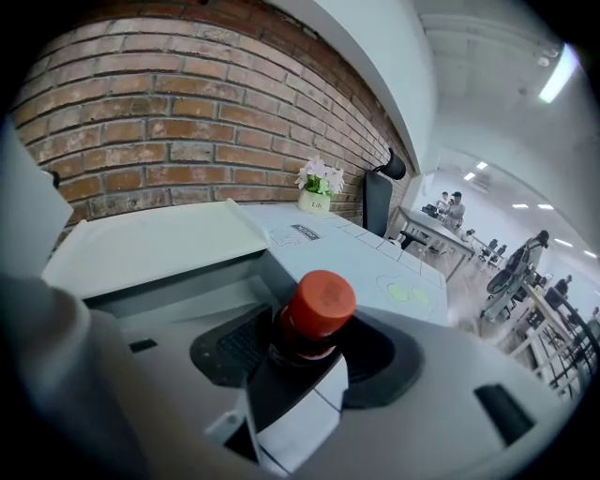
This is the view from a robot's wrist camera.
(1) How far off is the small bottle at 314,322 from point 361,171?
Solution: 0.991 meters
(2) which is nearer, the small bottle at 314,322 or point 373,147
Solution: The small bottle at 314,322
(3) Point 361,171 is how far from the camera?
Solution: 0.849 meters
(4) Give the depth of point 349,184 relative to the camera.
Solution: 0.826 meters
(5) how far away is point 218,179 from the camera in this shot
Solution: 0.372 meters
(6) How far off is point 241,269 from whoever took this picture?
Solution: 0.162 meters
